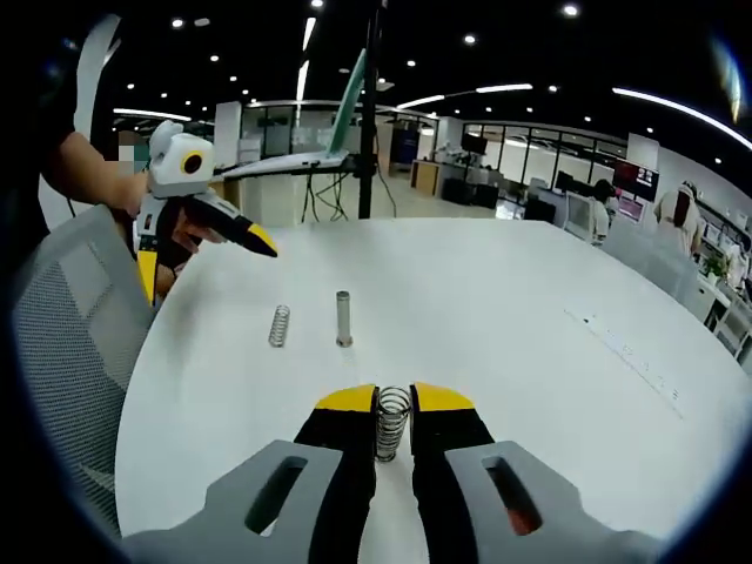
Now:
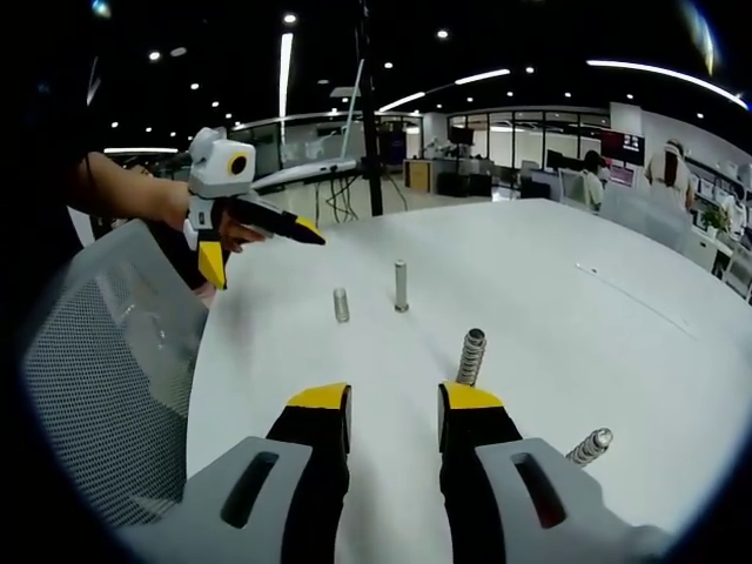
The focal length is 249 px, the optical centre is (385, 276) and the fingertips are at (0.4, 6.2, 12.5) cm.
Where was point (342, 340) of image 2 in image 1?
[273, 366]
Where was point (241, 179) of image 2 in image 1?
[196, 178]
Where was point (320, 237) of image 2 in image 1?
[272, 249]
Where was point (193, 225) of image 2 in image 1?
[138, 228]
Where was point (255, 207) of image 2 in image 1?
[210, 208]
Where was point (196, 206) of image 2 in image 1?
[147, 206]
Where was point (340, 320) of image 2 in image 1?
[273, 344]
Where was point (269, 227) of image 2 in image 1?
[222, 231]
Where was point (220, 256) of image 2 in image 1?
[153, 267]
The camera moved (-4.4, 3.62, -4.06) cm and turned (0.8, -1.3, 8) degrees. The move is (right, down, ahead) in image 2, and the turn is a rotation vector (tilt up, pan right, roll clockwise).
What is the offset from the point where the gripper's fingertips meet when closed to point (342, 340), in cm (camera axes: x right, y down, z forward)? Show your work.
Match in image 1: (273, 366)
Lens distortion: too large to triangulate
Depth by eye ≈ 23.8 cm
Right of the camera ≈ -4.3 cm
Down from the camera ≈ 6.3 cm
From the fingertips = (right, down, depth) - fingertips = (-4.3, 6.3, 23.8) - (0.4, 6.2, 12.5) = (-4.7, 0.1, 11.3) cm
Is that point where the fingertips would close? no
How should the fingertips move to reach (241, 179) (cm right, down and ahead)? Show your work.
Match in image 1: (196, 178)
Lens distortion: too large to triangulate
Depth by eye ≈ 23.7 cm
Right of the camera ≈ -16.7 cm
Down from the camera ≈ -11.3 cm
From the fingertips = (right, down, depth) - fingertips = (-16.7, -11.3, 23.7) - (0.4, 6.2, 12.5) = (-17.1, -17.5, 11.2) cm
Is that point where the fingertips would close? no
